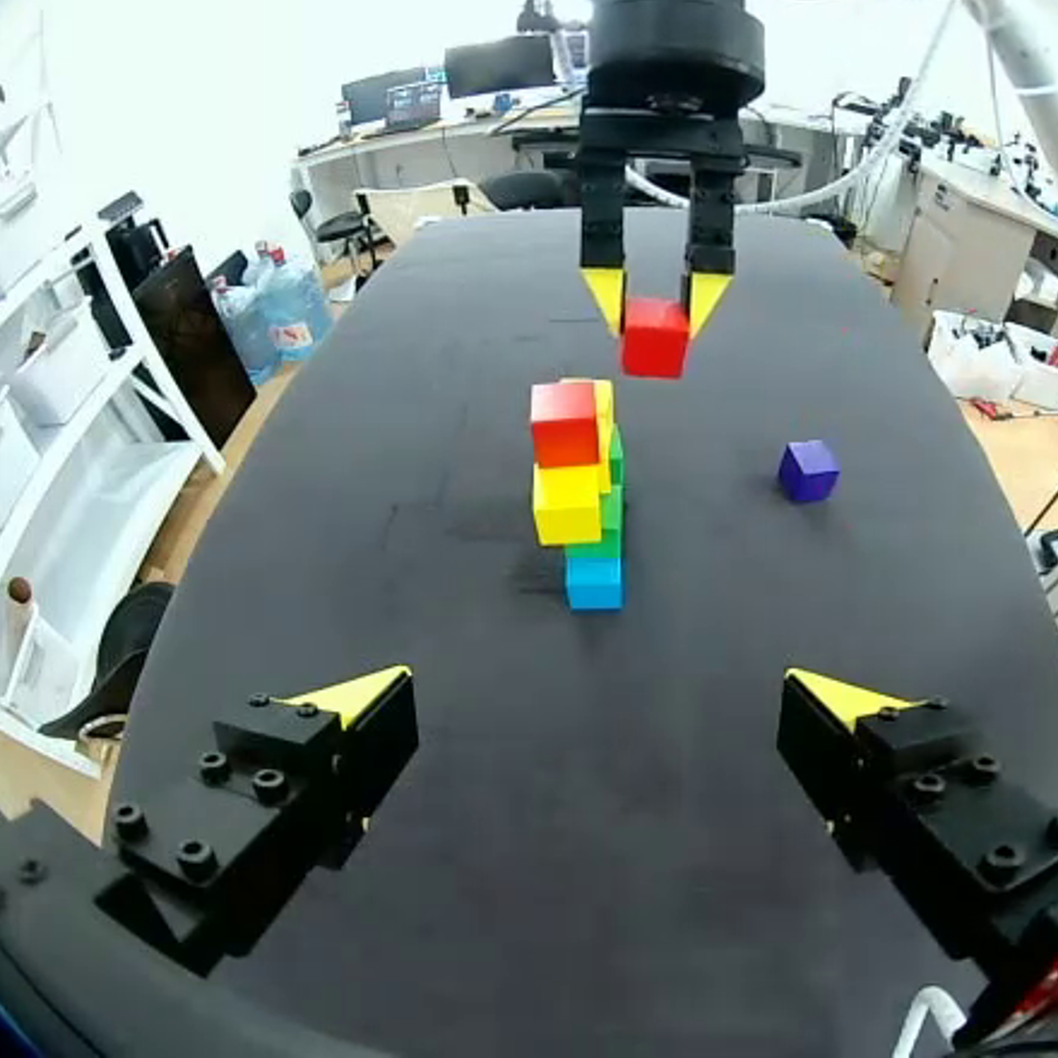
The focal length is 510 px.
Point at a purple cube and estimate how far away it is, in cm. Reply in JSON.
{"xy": [809, 470], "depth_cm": 31.7}
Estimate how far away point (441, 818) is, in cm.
21.3
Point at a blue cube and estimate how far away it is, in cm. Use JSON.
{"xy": [597, 587], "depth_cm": 27.6}
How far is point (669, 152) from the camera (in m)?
0.190
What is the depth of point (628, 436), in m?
0.384
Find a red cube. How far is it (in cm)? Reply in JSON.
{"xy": [655, 337], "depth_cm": 23.3}
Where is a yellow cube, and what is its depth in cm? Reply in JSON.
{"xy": [563, 503], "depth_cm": 23.1}
